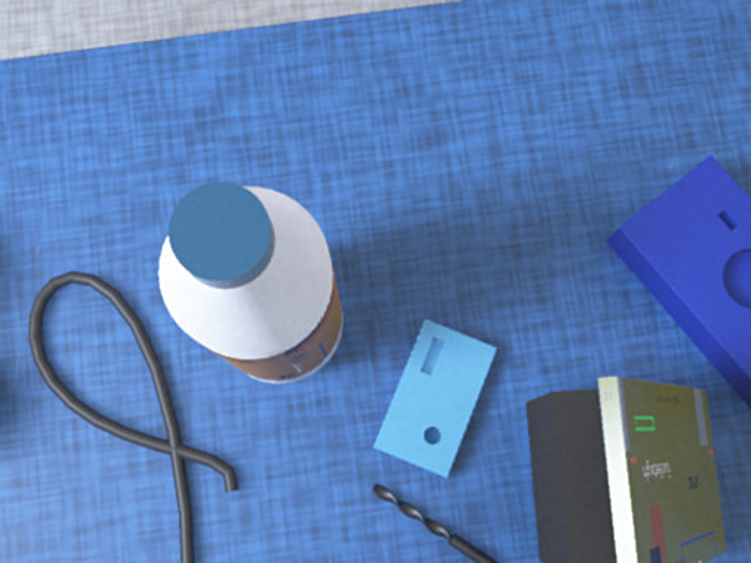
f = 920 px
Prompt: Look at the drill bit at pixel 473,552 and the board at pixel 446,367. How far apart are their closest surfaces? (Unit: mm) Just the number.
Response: 14

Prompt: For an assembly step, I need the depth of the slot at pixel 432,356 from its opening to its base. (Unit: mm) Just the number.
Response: 3

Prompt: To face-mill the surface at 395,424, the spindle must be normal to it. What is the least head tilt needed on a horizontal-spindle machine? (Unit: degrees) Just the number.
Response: 90

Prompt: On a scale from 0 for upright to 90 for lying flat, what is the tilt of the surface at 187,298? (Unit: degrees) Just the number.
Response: 26

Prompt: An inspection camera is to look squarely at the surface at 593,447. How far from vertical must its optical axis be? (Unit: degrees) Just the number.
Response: 0

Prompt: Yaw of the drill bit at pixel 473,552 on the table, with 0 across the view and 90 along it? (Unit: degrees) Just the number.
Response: 33

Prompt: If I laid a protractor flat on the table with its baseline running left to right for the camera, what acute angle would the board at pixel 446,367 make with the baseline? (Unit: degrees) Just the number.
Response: 68

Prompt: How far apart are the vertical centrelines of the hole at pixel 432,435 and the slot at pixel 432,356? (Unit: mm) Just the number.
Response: 36

